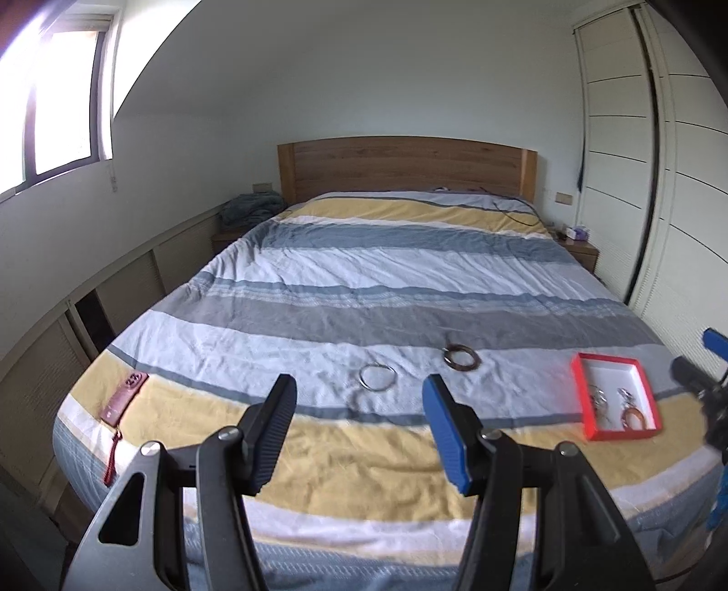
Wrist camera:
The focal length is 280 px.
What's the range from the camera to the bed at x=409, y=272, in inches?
Around 35.0 inches.

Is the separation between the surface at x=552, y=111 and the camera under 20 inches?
No.

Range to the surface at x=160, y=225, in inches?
Around 50.0 inches.

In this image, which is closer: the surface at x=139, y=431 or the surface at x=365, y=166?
The surface at x=139, y=431.

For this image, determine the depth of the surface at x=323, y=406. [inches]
Around 18.0 inches.

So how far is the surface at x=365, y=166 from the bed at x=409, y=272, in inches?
Around 47.2 inches.

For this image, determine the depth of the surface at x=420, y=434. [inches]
Around 15.7 inches.

